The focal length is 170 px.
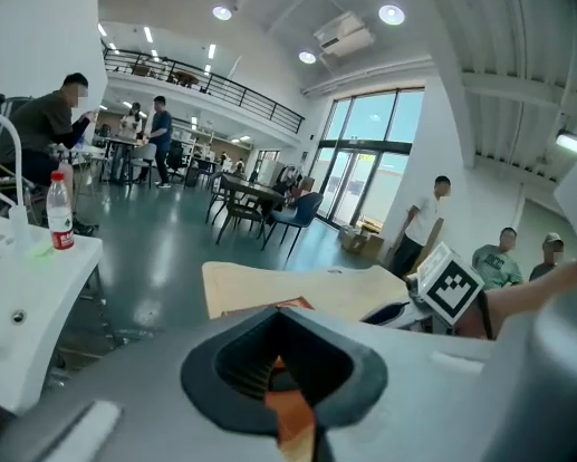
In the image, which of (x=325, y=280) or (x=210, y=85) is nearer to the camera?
(x=325, y=280)

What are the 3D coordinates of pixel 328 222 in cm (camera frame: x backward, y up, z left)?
(-488.0, 24.0, -117.4)

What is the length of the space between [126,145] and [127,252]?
2.083m

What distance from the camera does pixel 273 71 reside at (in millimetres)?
4607

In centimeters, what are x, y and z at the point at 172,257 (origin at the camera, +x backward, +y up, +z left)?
(-116.3, -21.8, 91.8)

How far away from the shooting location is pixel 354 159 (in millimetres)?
4401

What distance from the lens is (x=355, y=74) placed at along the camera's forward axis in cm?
342.9

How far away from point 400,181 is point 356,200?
1197mm

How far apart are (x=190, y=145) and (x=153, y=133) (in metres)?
2.179

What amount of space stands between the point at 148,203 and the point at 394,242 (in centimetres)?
420.4

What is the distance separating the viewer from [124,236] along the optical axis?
1.060 m

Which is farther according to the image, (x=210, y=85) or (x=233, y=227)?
(x=210, y=85)

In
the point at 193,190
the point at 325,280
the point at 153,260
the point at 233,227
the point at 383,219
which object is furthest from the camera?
the point at 383,219

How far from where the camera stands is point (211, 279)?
505 millimetres

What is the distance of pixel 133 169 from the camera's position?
2.131m

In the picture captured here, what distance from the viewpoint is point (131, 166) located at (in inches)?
75.98

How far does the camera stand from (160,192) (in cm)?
233.3

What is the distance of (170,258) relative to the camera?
3.742 feet

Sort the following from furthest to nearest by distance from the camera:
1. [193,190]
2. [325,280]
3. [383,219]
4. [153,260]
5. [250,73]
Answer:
1. [250,73]
2. [383,219]
3. [193,190]
4. [153,260]
5. [325,280]

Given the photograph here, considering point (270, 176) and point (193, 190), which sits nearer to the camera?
point (193, 190)

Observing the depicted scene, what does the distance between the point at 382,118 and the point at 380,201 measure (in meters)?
2.260

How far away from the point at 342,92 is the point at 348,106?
1.693 ft

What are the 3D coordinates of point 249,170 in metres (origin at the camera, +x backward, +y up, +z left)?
(-7.343, 2.810, 1.780)
